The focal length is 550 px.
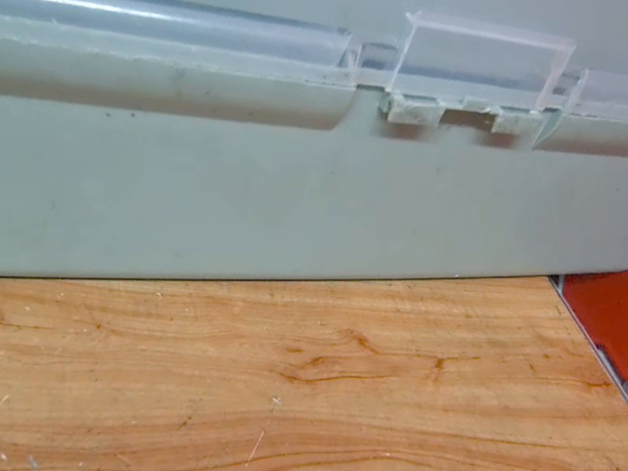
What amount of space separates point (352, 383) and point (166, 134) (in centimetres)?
12.9

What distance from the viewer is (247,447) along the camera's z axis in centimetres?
20.6

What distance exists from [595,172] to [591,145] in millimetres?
23

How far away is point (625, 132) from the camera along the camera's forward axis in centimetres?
26.2

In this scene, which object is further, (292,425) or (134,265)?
(134,265)

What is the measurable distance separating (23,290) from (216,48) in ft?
0.43

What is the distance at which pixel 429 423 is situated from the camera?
244mm

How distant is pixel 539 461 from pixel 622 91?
6.07 inches

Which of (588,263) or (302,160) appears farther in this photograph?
(588,263)

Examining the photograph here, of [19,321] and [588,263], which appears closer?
[19,321]

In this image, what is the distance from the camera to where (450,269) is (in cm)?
31.5

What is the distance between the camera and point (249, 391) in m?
0.23

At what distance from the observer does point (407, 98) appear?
213 mm

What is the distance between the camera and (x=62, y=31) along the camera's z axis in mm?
166

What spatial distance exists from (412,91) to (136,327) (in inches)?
5.70

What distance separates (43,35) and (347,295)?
7.12 inches

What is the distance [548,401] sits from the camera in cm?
27.6

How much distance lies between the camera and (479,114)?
0.23m

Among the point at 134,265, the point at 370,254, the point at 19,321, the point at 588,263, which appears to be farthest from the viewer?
the point at 588,263

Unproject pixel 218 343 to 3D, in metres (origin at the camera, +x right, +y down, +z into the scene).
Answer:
(-0.044, 0.046, 0.241)

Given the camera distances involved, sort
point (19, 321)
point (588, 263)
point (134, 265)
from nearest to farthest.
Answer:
point (19, 321)
point (134, 265)
point (588, 263)

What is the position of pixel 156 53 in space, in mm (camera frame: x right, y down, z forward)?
(-50, -52, 176)

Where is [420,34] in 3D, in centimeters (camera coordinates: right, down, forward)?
(3.6, -6.4, 20.5)
